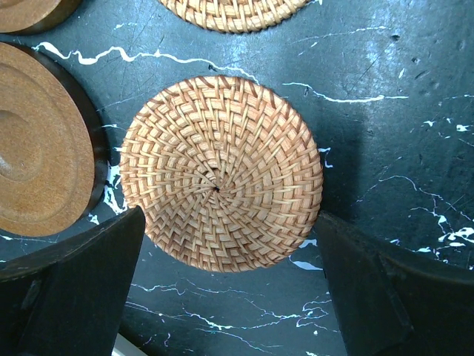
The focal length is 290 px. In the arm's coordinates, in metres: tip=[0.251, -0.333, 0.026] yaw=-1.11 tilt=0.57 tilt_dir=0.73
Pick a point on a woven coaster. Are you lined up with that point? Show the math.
Woven coaster: pixel (221, 189)
Where the gripper would land: (227, 216)
Gap right in the image ≈ -0.003 m
Gap up in the image ≈ 0.017 m
Image right, in the arm's axes = (cos(yaw), sin(yaw)) = (cos(-1.11), sin(-1.11)) = (0.445, -0.896)
Image up, in the arm's axes = (-sin(yaw), cos(yaw)) = (0.896, 0.445)
Move = gap right * image right + gap up * image up = -0.003 * (0.445, -0.896) + 0.017 * (0.896, 0.445) = (0.014, 0.010) m
Target = tip + move = (0.251, -0.333) + (0.014, 0.010) = (0.265, -0.323) m
Length of the move = sqrt(0.014^2 + 0.010^2) = 0.017 m
Lined up (within 0.02 m)? 0.017 < 0.02, so yes
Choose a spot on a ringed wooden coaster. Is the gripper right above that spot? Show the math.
Ringed wooden coaster: pixel (41, 141)
Where the gripper would land: (227, 216)
Gap right in the image ≈ -0.103 m
Gap up in the image ≈ 0.035 m
Image right, in the arm's axes = (cos(yaw), sin(yaw)) = (cos(-1.11), sin(-1.11)) = (0.445, -0.896)
Image up, in the arm's axes = (-sin(yaw), cos(yaw)) = (0.896, 0.445)
Move = gap right * image right + gap up * image up = -0.103 * (0.445, -0.896) + 0.035 * (0.896, 0.445) = (-0.014, 0.108) m
Target = tip + move = (0.251, -0.333) + (-0.014, 0.108) = (0.237, -0.225) m
Length of the move = sqrt((-0.014)^2 + 0.108^2) = 0.109 m
Lined up (within 0.02 m)? 0.109 >= 0.02, so no
